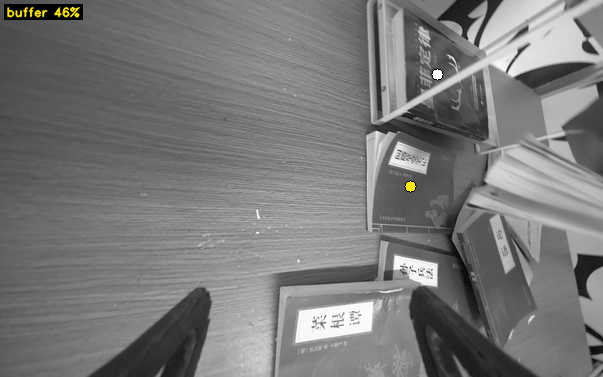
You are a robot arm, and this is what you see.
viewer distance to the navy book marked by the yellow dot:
0.314 meters.
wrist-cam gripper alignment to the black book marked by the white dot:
0.199 meters right, 0.078 meters up.
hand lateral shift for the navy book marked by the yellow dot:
0.155 meters right.
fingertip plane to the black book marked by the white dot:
0.289 meters.
